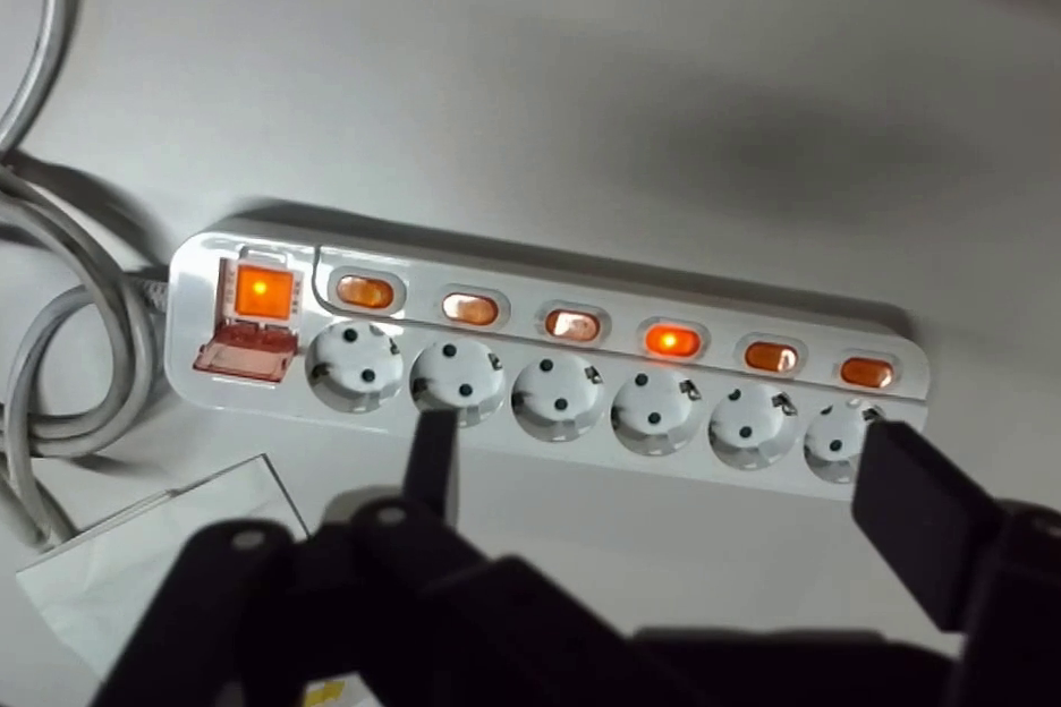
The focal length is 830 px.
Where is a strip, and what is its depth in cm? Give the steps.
Position in the image: (517, 341)
Edge pixels: (167, 292), (926, 410)
Size in the image = sqrt((926 - 167)**2 + (410 - 292)**2) = 768 px
Real size ~ 31.3 cm
Depth = focal length * real size / size in the image = 830 * 31.3 / 768 = 33.8 cm
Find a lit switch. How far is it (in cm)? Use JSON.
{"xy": [671, 341], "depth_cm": 34.1}
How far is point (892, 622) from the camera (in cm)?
42.6
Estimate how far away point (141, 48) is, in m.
0.334
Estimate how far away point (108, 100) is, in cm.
33.9
